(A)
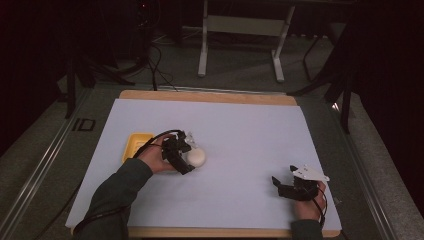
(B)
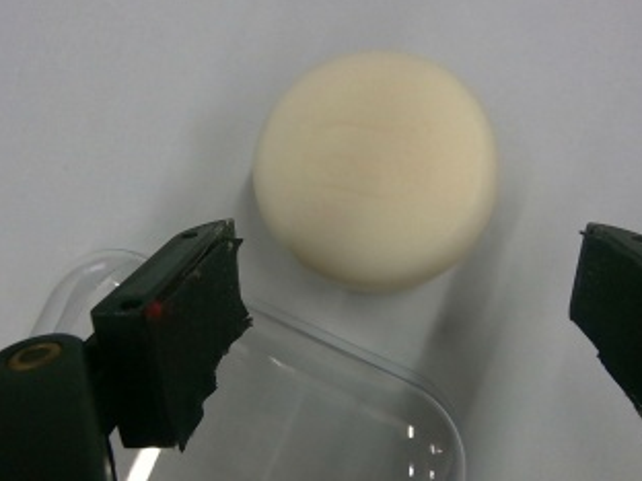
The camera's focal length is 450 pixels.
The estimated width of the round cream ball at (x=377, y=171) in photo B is 2.5 inches.
